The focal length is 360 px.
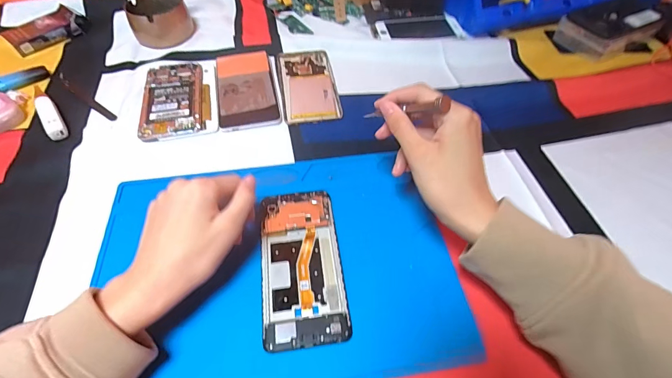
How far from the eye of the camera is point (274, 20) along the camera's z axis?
60.1 cm

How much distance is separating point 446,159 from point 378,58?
309 millimetres

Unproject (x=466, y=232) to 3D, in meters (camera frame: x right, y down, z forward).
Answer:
(0.098, 0.033, 0.269)

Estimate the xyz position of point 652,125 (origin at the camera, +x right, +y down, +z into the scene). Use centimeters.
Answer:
(39.1, -7.9, 43.7)

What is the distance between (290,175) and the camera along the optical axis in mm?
395

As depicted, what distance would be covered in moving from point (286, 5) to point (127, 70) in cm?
27.2

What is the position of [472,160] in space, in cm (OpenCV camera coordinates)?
(10.4, -2.2, 27.3)

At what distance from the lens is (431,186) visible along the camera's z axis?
0.276m

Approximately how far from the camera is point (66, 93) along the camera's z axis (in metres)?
0.477

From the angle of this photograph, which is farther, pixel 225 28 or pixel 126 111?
pixel 225 28

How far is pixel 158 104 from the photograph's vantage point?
0.457 metres

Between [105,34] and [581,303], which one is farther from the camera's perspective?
[105,34]

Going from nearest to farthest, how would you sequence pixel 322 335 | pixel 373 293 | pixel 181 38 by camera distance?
pixel 322 335, pixel 373 293, pixel 181 38

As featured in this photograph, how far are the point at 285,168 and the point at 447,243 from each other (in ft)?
0.623

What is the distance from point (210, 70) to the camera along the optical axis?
515mm

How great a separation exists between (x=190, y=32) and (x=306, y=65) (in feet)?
0.674

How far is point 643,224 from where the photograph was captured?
357mm

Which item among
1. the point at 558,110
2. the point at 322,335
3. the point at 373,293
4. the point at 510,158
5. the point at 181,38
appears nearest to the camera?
the point at 322,335

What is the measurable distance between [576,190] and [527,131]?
0.299 ft

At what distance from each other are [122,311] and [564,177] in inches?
17.30

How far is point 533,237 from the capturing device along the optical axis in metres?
0.260

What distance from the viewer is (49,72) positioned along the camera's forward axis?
1.687ft

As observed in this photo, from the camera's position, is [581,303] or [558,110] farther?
[558,110]
